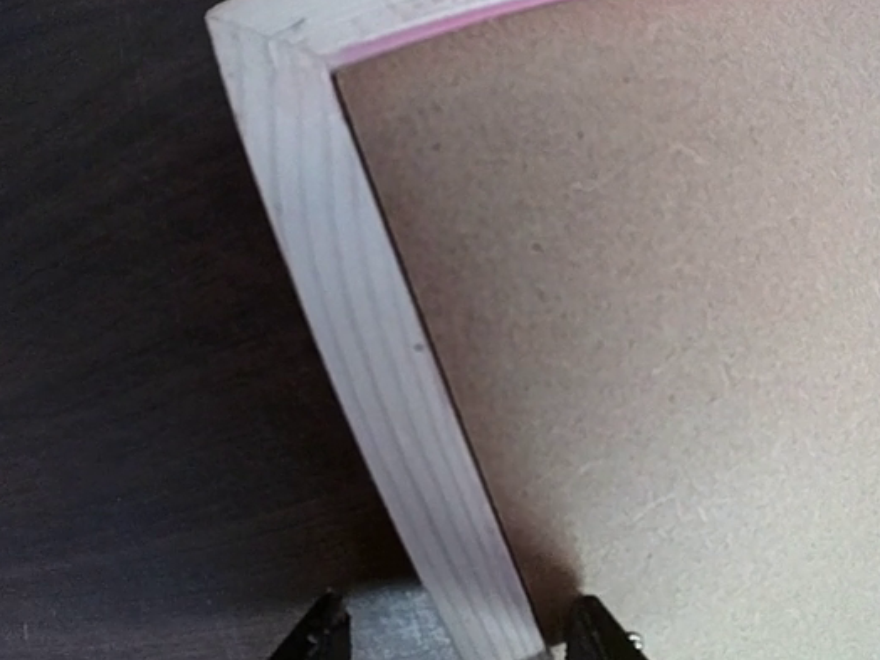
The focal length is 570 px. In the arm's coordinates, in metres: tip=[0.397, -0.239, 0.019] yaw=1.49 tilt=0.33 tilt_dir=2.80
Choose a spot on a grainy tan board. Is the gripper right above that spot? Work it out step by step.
Grainy tan board: pixel (679, 204)
Where the gripper would land: (458, 624)
Offset right in the image: about 0.035 m
Offset up in the image: about 0.074 m
Image right, in the arm's axes = (cos(yaw), sin(yaw)) = (cos(1.49), sin(1.49)) = (0.081, 0.997)
Image up, in the arm's axes = (-sin(yaw), cos(yaw)) = (-0.997, 0.081)
Move = offset right * image right + offset up * image up = 0.035 * (0.081, 0.997) + 0.074 * (-0.997, 0.081) = (-0.071, 0.041) m
New position = tip + move = (0.397, -0.239) + (-0.071, 0.041) = (0.326, -0.198) m
Length of the move = sqrt((-0.071)^2 + 0.041^2) = 0.082 m
Lined up (within 0.02 m)? 0.082 >= 0.02, so no
